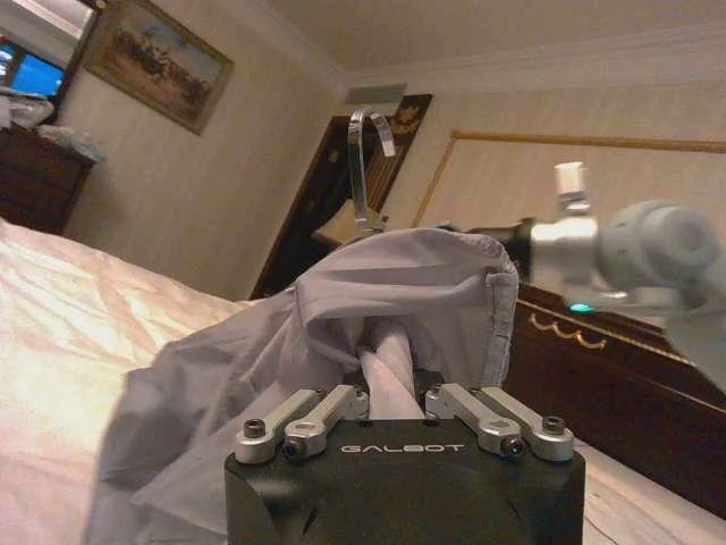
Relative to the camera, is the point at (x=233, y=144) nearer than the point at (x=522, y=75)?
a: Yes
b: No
b
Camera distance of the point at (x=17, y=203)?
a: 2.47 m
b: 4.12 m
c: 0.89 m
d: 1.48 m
a
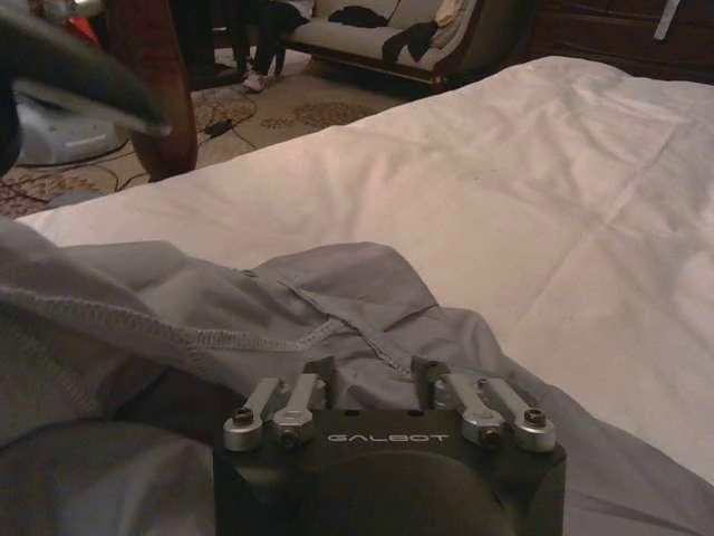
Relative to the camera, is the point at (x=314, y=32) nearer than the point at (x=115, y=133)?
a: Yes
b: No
b
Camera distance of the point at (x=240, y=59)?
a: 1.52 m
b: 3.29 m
b
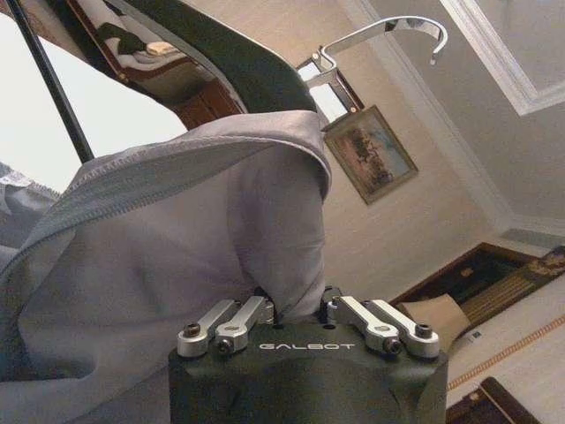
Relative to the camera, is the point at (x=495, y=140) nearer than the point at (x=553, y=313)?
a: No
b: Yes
a
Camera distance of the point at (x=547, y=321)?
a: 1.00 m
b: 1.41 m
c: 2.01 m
c
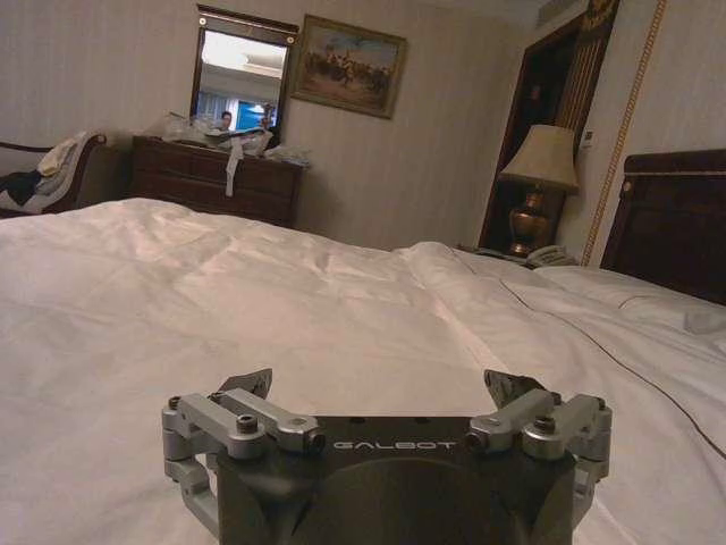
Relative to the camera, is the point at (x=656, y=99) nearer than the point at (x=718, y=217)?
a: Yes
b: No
b
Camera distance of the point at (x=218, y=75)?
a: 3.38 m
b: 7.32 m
a
